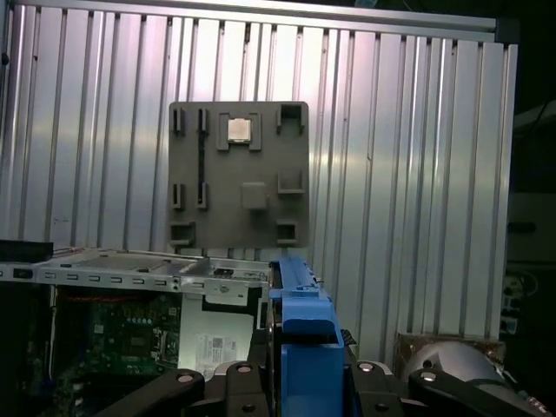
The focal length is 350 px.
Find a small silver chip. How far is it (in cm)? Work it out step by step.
Pixel: (238, 126)
Edge pixels: (239, 118), (239, 142)
Span in pixels = 142 - 118 = 24 px
Actual span: about 3.5 cm
Distance from the camera = focal length * actual span / span in pixels = 350 * 3.5 / 24 = 51.0 cm
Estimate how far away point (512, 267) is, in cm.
98.5
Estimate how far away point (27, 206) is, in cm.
51.4
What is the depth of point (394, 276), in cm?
52.0
